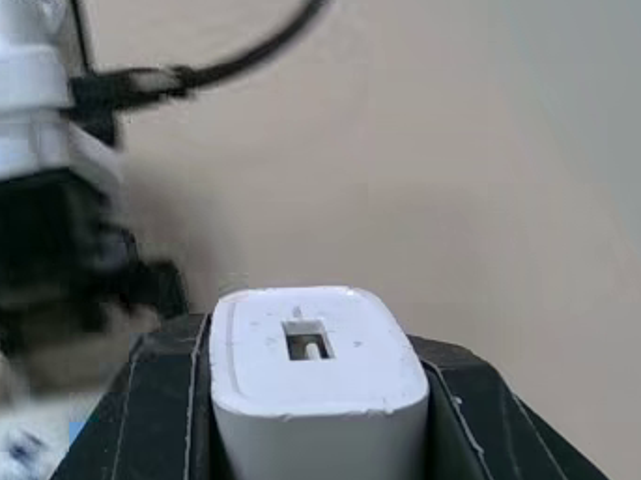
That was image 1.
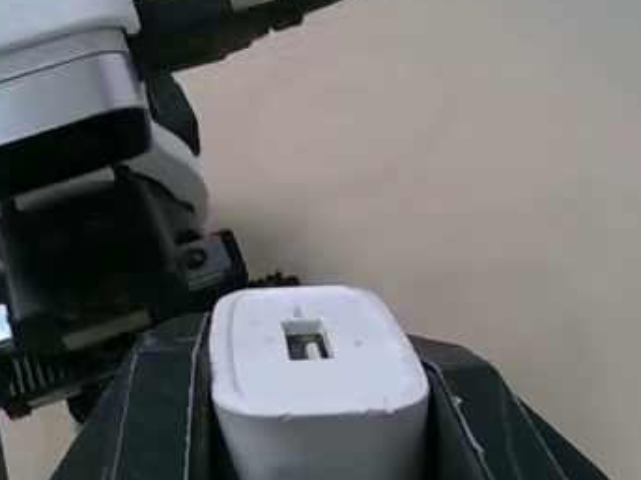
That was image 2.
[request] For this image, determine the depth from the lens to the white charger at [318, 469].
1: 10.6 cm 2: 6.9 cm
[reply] 2: 6.9 cm
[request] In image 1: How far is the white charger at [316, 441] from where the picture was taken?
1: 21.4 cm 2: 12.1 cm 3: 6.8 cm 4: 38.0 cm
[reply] 3: 6.8 cm
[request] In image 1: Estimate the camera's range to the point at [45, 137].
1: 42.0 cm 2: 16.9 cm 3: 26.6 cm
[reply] 2: 16.9 cm
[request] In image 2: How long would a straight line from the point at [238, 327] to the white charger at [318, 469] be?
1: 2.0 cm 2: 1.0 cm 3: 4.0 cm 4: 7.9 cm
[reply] 1: 2.0 cm
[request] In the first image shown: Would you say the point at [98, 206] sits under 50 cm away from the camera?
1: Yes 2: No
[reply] 1: Yes
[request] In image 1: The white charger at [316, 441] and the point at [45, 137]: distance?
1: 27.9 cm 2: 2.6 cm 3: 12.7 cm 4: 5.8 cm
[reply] 3: 12.7 cm
